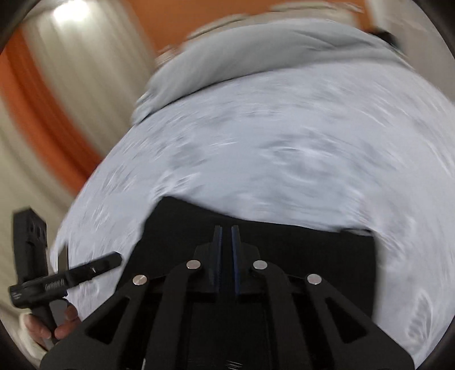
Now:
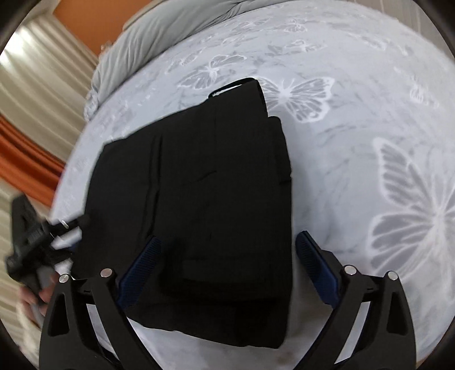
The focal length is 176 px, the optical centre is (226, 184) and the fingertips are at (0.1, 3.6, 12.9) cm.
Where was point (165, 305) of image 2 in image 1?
out of view
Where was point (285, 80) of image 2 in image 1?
[382, 210]
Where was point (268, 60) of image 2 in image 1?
[367, 169]
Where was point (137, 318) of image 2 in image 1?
out of view
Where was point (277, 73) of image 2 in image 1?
[378, 197]
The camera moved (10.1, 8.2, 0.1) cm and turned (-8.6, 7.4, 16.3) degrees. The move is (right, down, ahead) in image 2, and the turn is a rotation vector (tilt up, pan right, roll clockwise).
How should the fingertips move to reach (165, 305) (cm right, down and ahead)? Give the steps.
Same point in image 1: out of view, so can't triangulate
Depth: about 11.1 cm
Right of the camera: about -4.9 cm
Down from the camera: about 9.7 cm
Offset = (right, down, depth) - fingertips = (-4.9, 9.7, 11.1) - (0.1, 3.6, 12.9) = (-5.0, 6.1, -1.8) cm
Would the fingertips close on that exact spot? no
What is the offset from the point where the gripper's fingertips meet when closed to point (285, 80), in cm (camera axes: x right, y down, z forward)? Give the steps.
Same point in image 1: (382, 210)
Lens distortion: too large to triangulate
Depth: about 17.6 cm
Right of the camera: about 7.1 cm
Down from the camera: about -12.5 cm
Offset = (right, down, depth) - fingertips = (7.1, -12.5, 17.6) - (0.1, 3.6, 12.9) = (7.0, -16.1, 4.7) cm
Would the fingertips close on that exact spot? no
